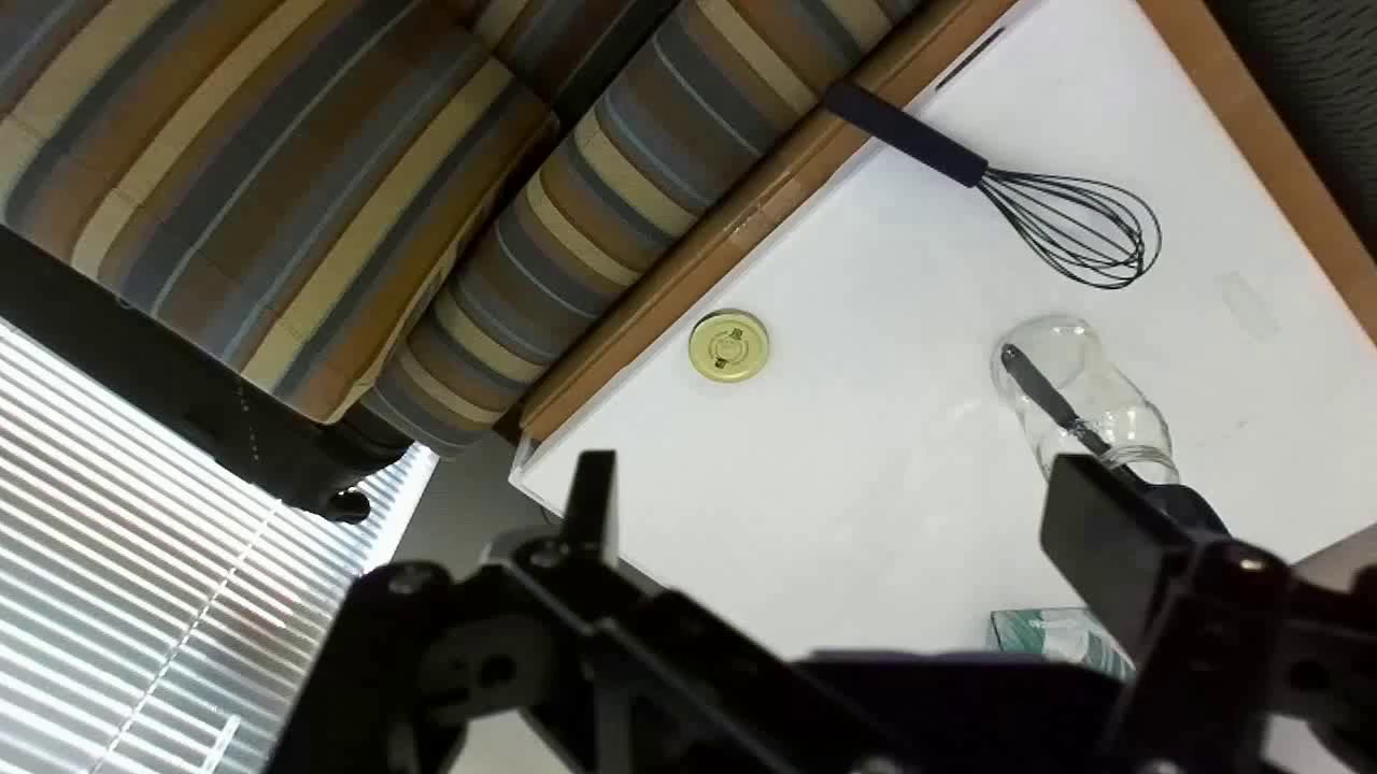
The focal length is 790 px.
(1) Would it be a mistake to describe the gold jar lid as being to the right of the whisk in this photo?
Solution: yes
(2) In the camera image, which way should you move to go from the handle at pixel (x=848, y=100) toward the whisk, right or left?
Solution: right
